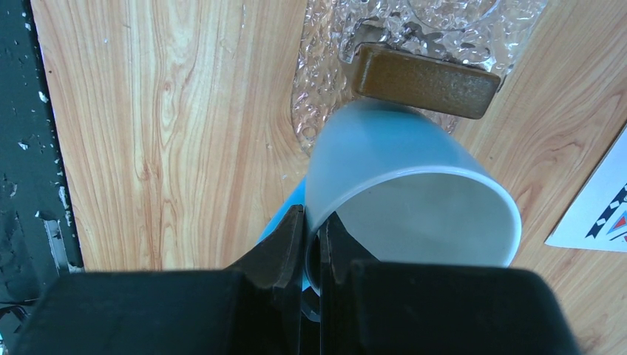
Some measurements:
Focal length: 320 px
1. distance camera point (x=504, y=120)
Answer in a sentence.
It's 0.223 m away.
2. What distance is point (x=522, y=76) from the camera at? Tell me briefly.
Somewhere near 0.208 m.
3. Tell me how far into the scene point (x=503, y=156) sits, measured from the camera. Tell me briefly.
0.238 m or so.
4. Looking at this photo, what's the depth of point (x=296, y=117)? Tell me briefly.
Approximately 0.218 m.
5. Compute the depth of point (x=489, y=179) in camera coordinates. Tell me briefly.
Looks like 0.105 m.
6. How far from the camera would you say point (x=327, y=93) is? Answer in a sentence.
It's roughly 0.210 m from the lens.
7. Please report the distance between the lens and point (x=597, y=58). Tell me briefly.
Maybe 0.203 m.
